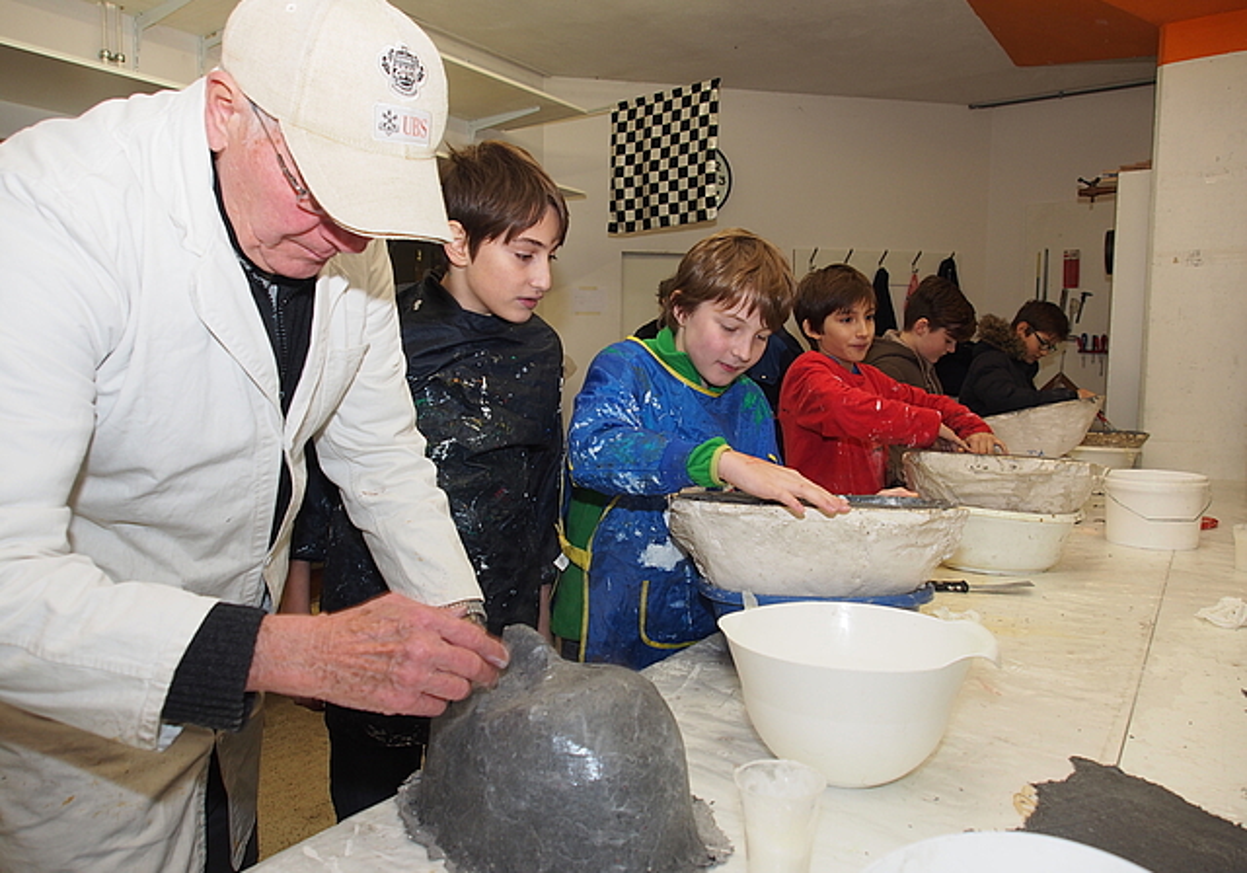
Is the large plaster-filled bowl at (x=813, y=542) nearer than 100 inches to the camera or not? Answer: Yes
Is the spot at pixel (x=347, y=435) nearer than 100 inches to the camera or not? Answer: Yes
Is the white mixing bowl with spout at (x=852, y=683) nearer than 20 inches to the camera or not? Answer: No
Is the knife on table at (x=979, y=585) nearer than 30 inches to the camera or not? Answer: No
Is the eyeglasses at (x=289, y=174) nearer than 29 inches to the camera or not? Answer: No
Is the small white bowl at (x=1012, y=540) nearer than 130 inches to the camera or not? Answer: Yes
